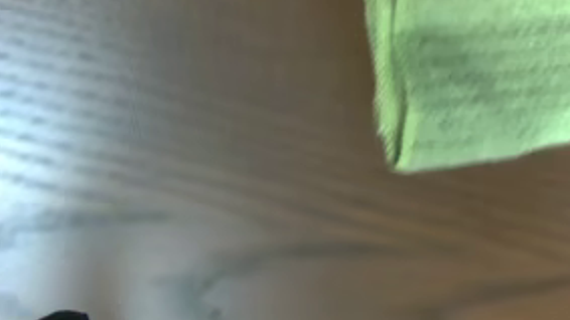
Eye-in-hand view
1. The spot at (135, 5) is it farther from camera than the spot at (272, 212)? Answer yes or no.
no
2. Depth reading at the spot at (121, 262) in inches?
10.8 inches
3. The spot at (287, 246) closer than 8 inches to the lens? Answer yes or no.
no
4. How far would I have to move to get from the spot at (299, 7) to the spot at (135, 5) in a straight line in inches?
2.2 inches
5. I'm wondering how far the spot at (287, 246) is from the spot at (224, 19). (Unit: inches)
3.9 inches
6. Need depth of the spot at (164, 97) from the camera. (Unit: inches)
9.7 inches
